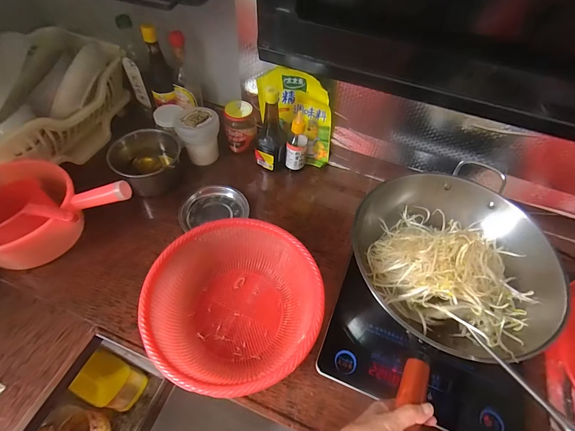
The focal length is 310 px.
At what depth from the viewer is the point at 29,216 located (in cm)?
60.1

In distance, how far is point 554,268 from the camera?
0.510 m

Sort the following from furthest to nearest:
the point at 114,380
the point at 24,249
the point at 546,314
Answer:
the point at 114,380, the point at 24,249, the point at 546,314

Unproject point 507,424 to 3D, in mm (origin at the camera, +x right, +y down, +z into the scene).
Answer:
(330, 313, 466)

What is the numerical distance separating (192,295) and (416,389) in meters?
0.394

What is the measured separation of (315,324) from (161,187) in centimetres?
54.0

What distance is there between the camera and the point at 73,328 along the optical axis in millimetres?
546

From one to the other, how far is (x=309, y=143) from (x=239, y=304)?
429mm

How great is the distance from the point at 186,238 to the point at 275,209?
24.4 centimetres

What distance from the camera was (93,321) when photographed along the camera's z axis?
1.829ft

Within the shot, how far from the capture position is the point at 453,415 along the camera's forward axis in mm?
480

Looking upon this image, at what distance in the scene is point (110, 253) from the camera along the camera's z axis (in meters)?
0.648

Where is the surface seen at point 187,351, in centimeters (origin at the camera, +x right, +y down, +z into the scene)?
(-16.5, 22.6, 51.6)

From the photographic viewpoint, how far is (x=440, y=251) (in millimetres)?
503

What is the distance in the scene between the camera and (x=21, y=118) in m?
0.630

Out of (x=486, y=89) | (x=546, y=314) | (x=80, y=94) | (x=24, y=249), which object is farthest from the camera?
(x=486, y=89)

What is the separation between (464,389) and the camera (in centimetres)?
48.7

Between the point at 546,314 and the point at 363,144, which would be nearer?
the point at 546,314

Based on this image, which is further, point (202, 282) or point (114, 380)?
point (114, 380)

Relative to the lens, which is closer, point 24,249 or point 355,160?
point 24,249

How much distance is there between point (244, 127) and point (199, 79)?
0.550 feet

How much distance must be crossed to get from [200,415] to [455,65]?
1.541 m

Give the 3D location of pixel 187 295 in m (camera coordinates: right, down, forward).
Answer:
(-0.184, 0.148, 0.571)
